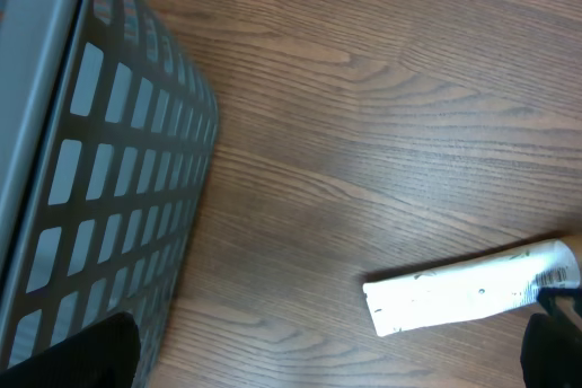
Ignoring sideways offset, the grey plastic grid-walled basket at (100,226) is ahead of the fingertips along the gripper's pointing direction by 8.5 cm.
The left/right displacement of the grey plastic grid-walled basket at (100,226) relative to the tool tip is 10.9 cm left.
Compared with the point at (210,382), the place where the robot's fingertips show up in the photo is higher.
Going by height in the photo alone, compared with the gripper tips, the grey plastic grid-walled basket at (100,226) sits higher.
